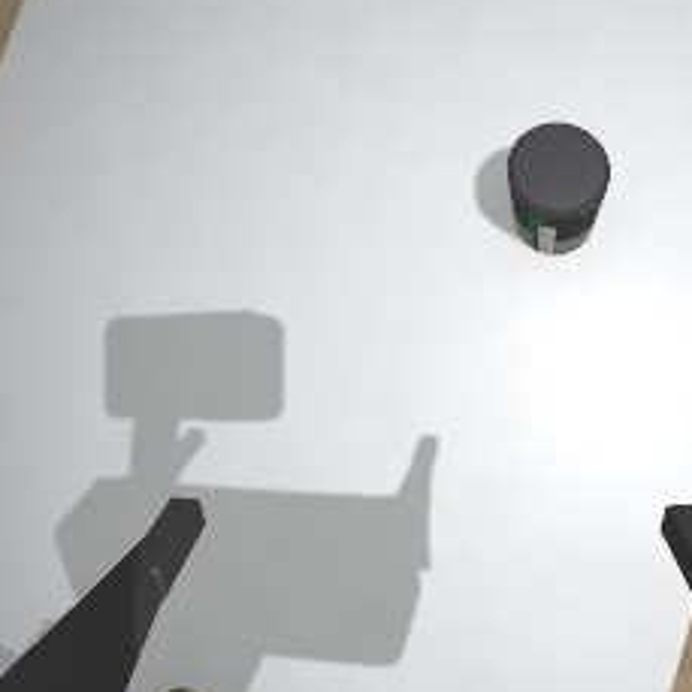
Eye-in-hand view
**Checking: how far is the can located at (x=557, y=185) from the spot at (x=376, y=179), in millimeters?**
About 201 mm.

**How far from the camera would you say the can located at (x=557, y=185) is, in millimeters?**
About 327 mm.

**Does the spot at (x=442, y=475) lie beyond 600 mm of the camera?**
No.

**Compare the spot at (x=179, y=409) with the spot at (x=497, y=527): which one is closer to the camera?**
The spot at (x=497, y=527).

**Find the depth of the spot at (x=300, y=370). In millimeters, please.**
About 507 mm.

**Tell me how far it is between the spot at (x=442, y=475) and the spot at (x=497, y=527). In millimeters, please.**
About 63 mm.

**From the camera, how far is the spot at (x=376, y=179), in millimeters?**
About 494 mm.

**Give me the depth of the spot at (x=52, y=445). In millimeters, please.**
About 607 mm.

